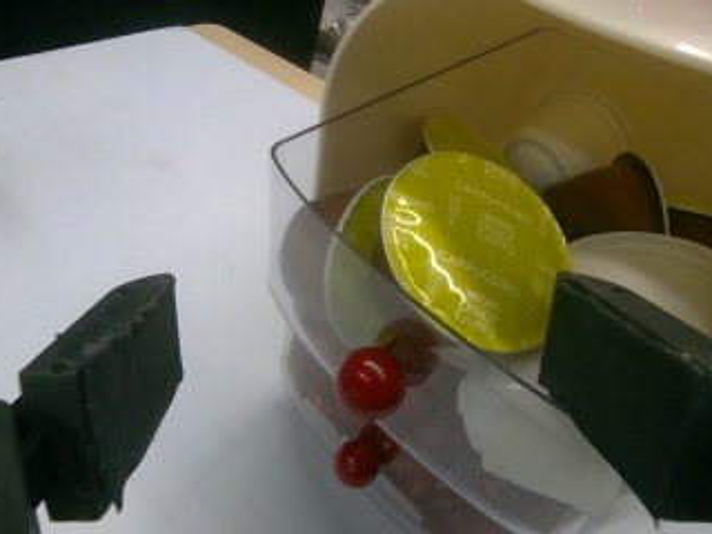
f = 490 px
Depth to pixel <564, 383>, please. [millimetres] Roughly 90 millimetres
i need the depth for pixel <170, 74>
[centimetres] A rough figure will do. Roughly 47 centimetres
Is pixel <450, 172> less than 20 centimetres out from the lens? Yep
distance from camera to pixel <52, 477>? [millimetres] Roughly 61 millimetres
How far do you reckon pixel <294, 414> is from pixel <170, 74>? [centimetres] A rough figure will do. Roughly 38 centimetres
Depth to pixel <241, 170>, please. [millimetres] Roughly 386 millimetres
